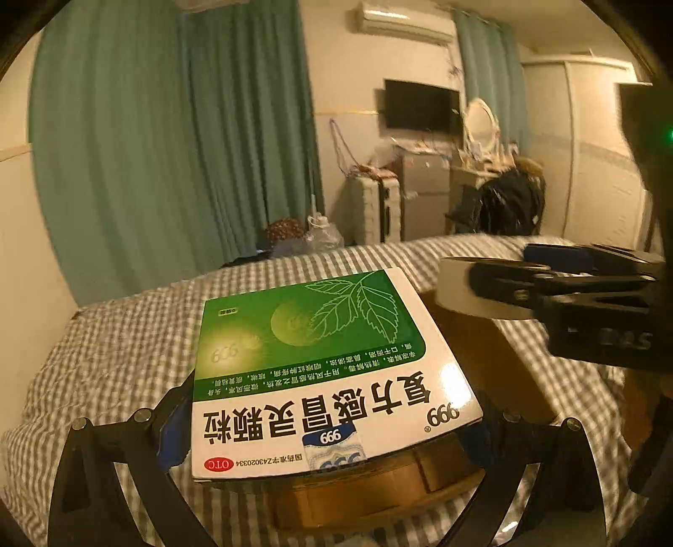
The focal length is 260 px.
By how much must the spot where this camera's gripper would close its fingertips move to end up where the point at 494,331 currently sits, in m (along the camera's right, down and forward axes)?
(0.154, 0.006, 0.069)

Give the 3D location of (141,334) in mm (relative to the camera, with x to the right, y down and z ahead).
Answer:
(-343, 87, 384)

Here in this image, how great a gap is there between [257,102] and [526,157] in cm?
254.0

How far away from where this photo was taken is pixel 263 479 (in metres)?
0.06

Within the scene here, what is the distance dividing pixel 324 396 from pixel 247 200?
2.17 metres

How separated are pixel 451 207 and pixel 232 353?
2.10 m

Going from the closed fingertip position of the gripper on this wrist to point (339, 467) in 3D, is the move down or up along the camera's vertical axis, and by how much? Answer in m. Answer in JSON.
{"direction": "down", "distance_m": 0.018}

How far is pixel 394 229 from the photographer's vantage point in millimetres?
1757

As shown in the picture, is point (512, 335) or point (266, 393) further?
point (512, 335)

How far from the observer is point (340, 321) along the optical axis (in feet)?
0.35

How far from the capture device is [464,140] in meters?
1.76

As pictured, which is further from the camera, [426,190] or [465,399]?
[426,190]

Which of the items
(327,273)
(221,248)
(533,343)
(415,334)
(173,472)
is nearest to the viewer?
(415,334)

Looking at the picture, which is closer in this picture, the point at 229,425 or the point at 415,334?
the point at 229,425

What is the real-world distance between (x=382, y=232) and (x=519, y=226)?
3.114 ft

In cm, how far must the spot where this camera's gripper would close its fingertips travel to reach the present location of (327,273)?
33.6

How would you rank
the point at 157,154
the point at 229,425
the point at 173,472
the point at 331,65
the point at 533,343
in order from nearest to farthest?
the point at 229,425
the point at 173,472
the point at 533,343
the point at 157,154
the point at 331,65

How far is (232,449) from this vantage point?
6.7 centimetres

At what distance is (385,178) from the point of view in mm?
1578

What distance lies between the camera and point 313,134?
1764mm

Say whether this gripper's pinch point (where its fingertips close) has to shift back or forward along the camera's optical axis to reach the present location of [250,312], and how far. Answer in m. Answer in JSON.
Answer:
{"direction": "back", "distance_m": 0.018}

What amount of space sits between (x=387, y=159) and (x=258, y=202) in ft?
3.60

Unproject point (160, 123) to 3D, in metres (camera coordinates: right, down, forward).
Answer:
(-0.940, -0.930, 1.011)

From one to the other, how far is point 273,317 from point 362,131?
82.86 inches

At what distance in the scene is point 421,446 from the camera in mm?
68

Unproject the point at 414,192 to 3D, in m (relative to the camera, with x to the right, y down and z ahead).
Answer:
(0.618, -0.673, 1.677)

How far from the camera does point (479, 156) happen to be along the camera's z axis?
5.729ft
